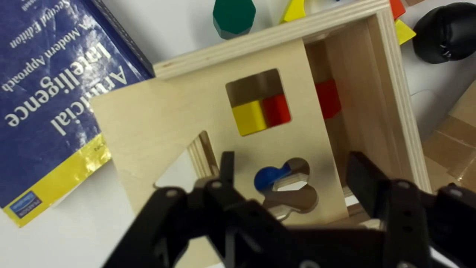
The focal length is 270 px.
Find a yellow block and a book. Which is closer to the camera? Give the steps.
Yellow block: at (405, 34), depth ≈ 27.5 cm
Book: at (71, 57), depth ≈ 23.8 cm
Comparison: 23.8 < 27.5
Closer: book
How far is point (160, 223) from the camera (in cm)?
9.5
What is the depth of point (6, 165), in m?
0.24
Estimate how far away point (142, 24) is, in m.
0.28
